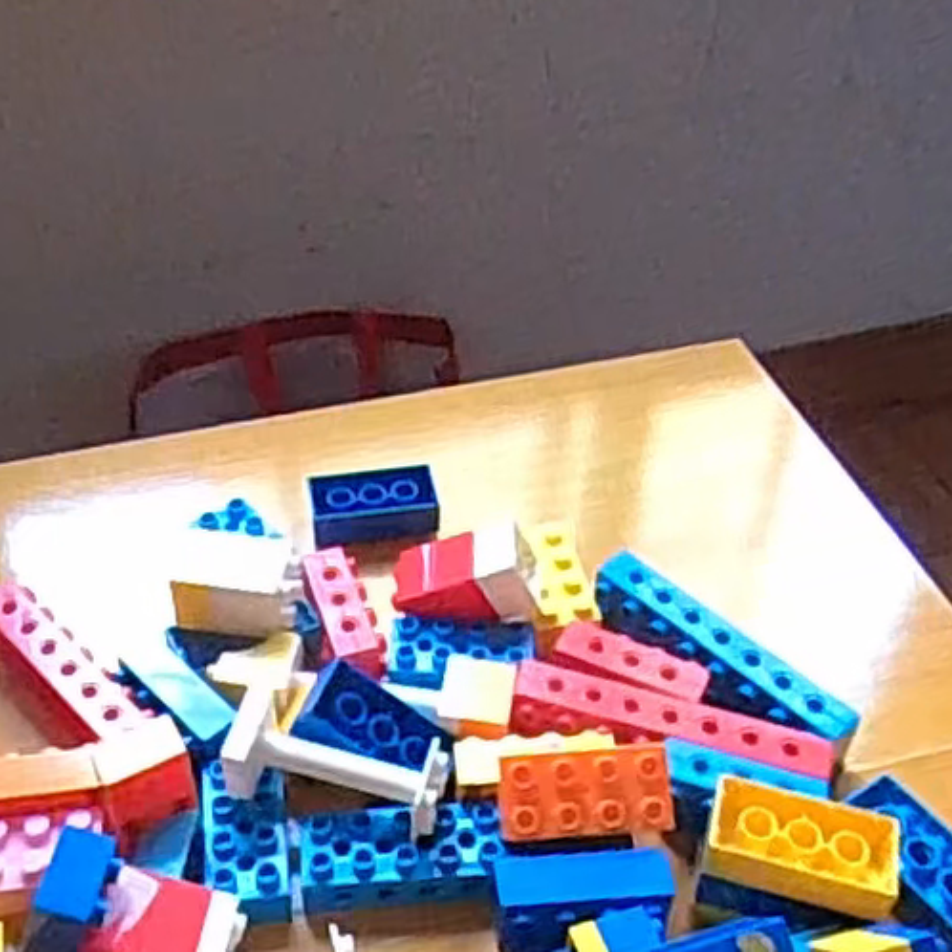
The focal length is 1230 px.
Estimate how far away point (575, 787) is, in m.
0.452
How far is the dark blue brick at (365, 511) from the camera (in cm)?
61.5
